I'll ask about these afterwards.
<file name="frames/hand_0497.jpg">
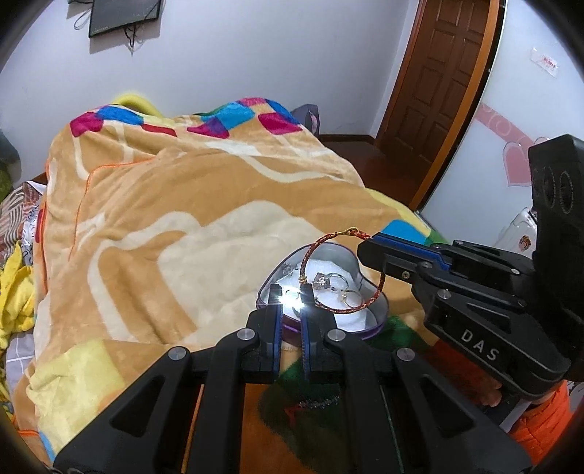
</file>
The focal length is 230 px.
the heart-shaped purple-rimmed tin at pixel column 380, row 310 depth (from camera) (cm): 15.4
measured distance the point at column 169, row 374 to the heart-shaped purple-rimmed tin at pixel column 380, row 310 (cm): 14.7
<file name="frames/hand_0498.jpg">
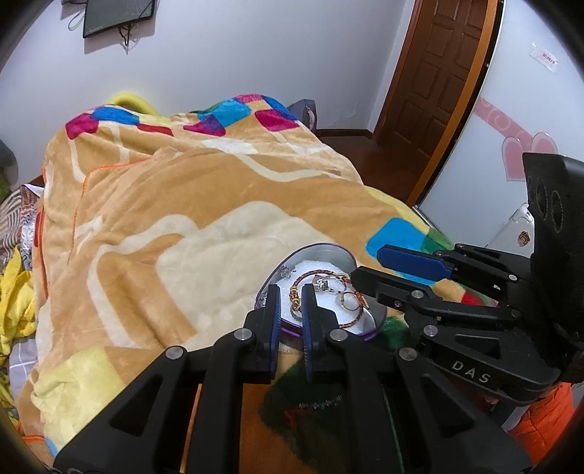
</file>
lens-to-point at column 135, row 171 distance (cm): 29.0
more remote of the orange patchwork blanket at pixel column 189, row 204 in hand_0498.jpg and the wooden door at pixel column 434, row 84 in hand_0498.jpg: wooden door
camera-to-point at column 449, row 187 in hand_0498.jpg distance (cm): 94.2
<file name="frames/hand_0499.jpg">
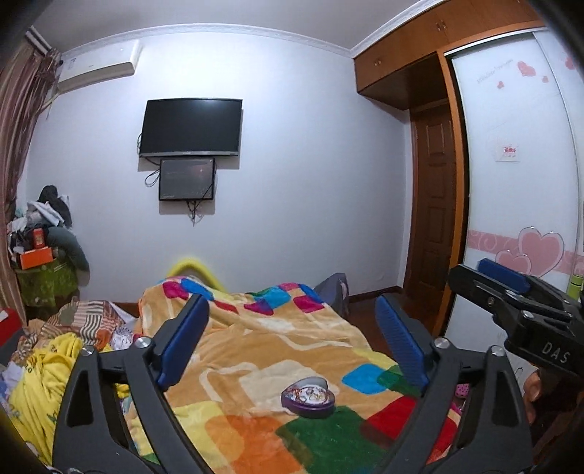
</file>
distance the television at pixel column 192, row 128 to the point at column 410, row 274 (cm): 234.8
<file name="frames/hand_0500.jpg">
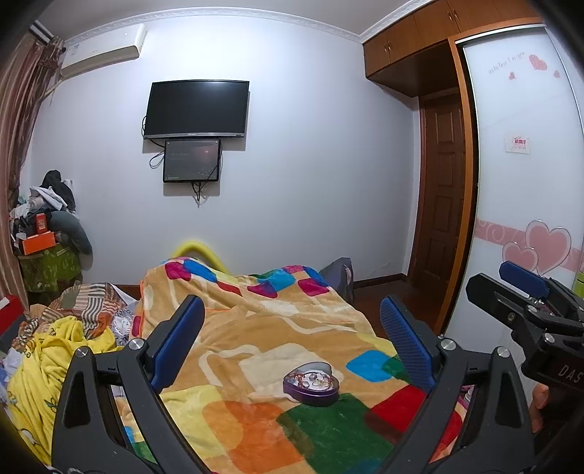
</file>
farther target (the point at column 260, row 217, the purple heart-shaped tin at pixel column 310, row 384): point at column 260, row 217
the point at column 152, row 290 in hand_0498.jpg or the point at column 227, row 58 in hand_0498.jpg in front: point at column 152, row 290 in hand_0498.jpg
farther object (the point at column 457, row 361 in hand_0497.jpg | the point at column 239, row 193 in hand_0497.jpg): point at column 239, row 193 in hand_0497.jpg
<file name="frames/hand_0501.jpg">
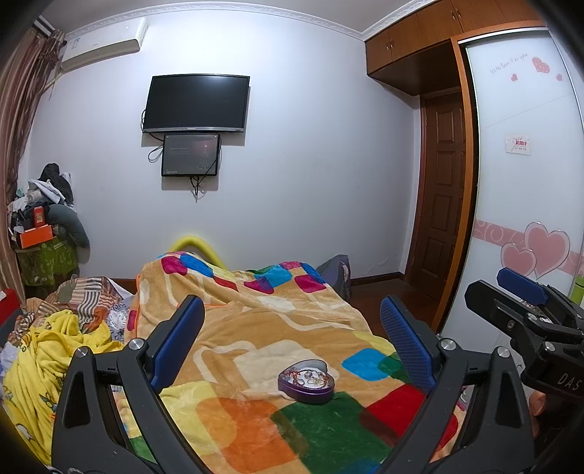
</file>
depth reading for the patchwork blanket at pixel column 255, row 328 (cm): 49.1
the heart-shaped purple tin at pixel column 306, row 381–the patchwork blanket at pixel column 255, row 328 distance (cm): 19.2
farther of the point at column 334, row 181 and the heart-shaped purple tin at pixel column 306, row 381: point at column 334, row 181
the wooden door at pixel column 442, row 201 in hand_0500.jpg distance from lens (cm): 170.3
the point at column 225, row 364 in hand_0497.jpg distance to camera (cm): 6.2
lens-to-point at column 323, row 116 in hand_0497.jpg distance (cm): 160.3
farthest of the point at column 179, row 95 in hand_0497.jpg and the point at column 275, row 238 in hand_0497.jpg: point at column 179, row 95 in hand_0497.jpg
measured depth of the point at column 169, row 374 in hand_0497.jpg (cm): 5.3
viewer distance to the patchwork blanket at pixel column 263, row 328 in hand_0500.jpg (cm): 50.7
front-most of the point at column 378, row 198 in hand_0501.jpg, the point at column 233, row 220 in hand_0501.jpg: point at column 233, row 220 in hand_0501.jpg
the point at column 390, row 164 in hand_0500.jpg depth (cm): 189.1
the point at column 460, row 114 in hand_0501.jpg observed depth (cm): 134.1
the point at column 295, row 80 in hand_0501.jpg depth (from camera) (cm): 144.1
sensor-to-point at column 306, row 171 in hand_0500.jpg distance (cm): 165.2
